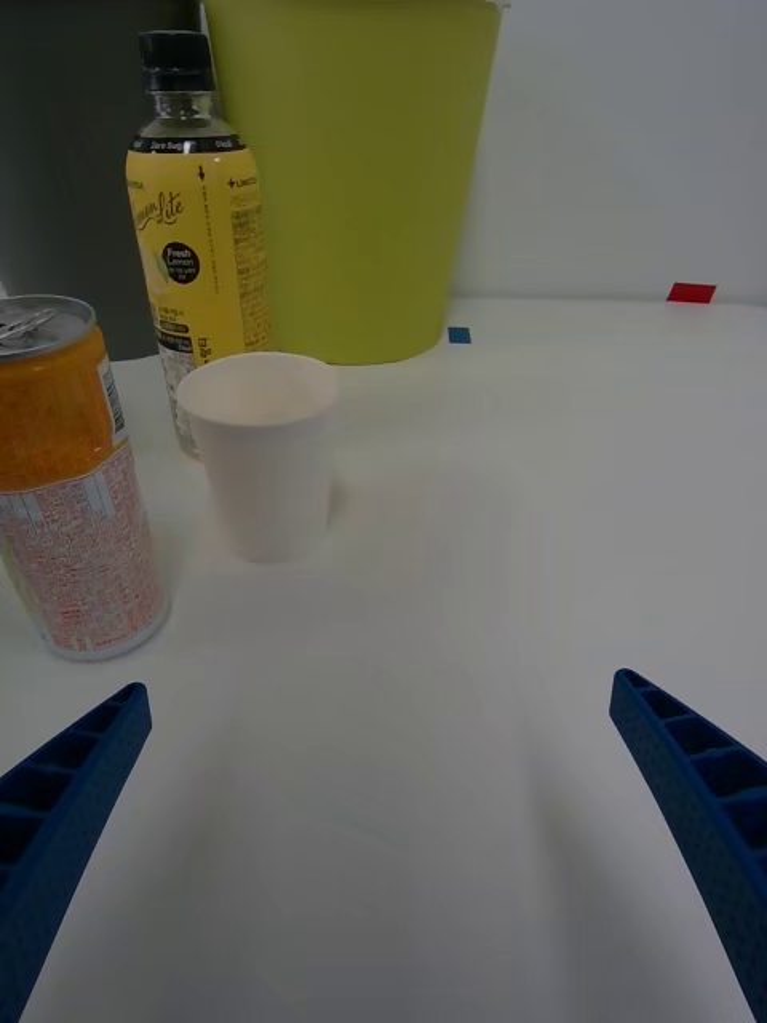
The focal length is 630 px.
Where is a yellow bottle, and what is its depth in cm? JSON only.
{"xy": [198, 240], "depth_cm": 29.7}
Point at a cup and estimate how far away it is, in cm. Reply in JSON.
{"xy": [264, 457], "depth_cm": 25.5}
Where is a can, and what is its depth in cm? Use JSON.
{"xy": [72, 497], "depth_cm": 20.5}
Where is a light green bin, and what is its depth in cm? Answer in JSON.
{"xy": [350, 194], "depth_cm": 41.2}
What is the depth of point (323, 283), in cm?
45.0
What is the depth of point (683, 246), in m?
0.599
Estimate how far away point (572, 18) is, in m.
0.492
